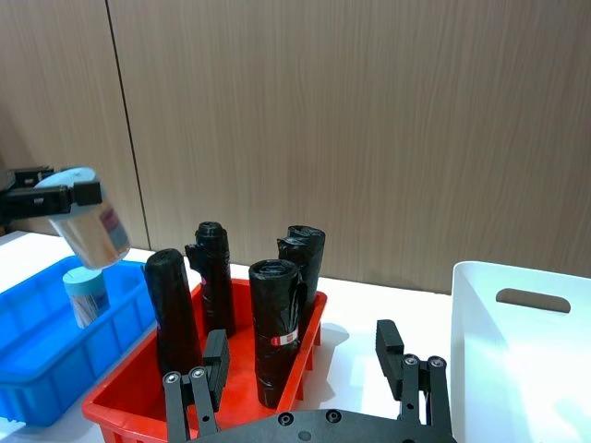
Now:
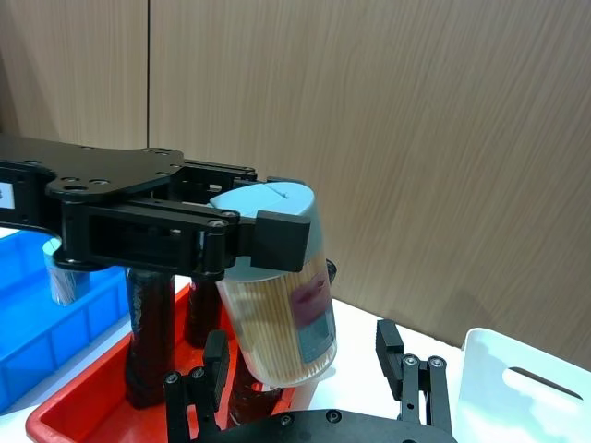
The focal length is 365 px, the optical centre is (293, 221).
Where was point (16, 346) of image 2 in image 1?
[57, 356]
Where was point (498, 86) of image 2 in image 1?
[428, 52]
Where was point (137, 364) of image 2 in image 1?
[167, 351]
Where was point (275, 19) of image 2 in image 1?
[228, 41]
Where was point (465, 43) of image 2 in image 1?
[392, 23]
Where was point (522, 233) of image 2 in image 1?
[483, 173]
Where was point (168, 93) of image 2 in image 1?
[147, 127]
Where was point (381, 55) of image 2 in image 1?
[325, 50]
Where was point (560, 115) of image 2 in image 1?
[485, 64]
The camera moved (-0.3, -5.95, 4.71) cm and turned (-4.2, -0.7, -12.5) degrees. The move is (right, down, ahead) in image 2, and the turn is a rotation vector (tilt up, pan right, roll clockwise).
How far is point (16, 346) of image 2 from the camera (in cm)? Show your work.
Same point in image 1: (57, 356)
Lens distortion: small
With the camera's turn undone = (57, 356) rotated by (4.2, 0.7, 12.5) degrees = (48, 274)
Parallax in y = 274 − 346 = -72 px
Pixels from centre = 274 − 221 = 53 px
Depth = (focal length × move down − pixels from centre × move ahead) / parallax = (365 × (-5.95) − 53 × 4.71) / (-72) = (-2171.75 − 249.63) / (-72) = -2421.38 / (-72) = 33.6 cm
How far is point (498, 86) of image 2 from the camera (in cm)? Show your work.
Same point in image 1: (428, 52)
Lens distortion: small
With the camera's turn undone = (428, 52) rotated by (4.2, 0.7, 12.5) degrees = (476, 53)
Parallax in y = 53 − 86 = -33 px
Pixels from centre = 53 − 221 = -168 px
Depth = (focal length × move down − pixels from centre × move ahead) / parallax = (365 × (-5.95) − (-168) × 4.71) / (-33) = (-2171.75 − (-791.28)) / (-33) = -1380.47 / (-33) = 41.8 cm
